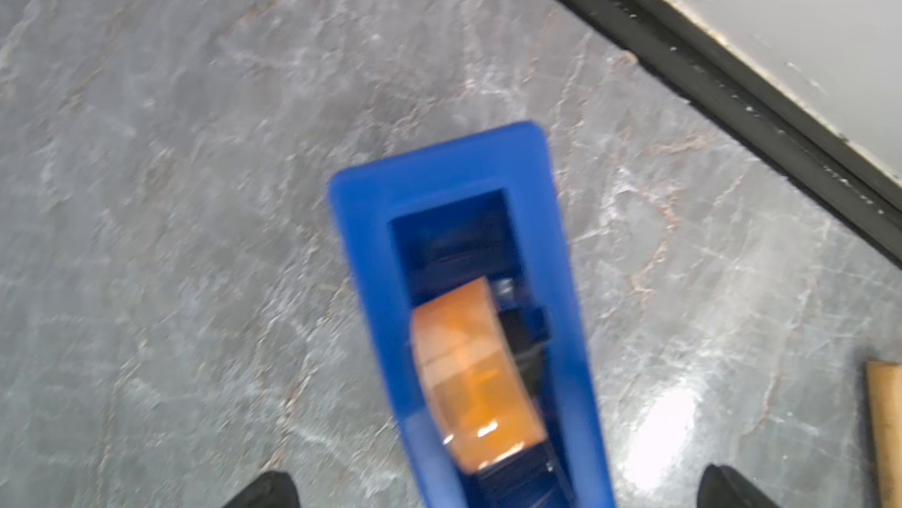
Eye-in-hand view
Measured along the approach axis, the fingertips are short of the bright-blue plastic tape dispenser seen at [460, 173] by 1.7 inches.
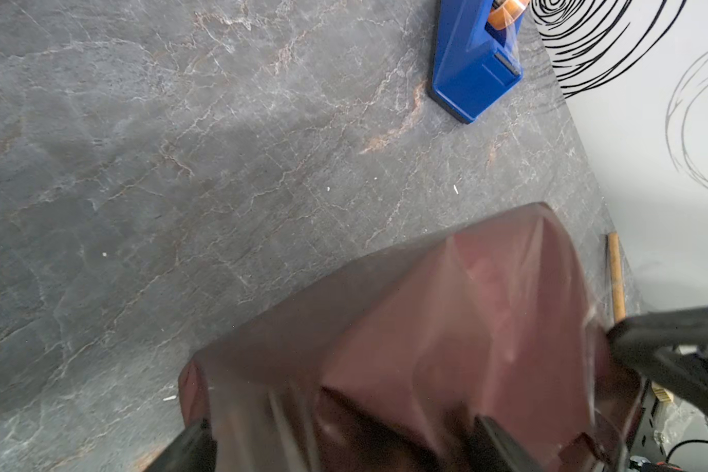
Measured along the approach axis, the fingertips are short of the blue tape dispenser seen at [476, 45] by 11.0 inches.
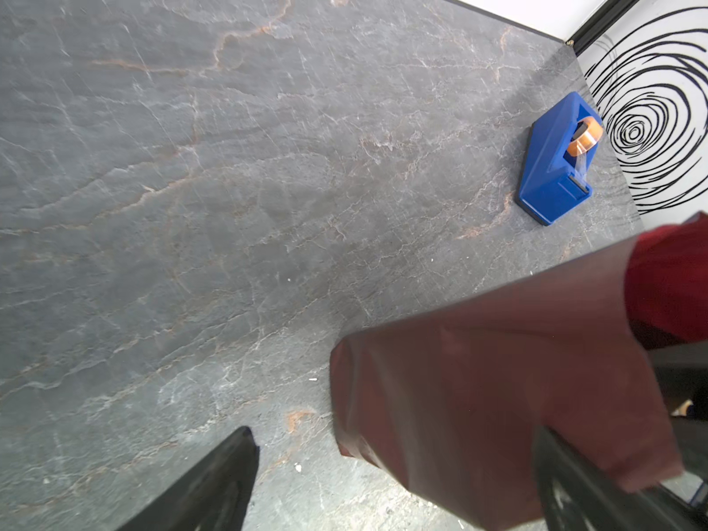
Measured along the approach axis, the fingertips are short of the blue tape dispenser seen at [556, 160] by 12.1 inches.
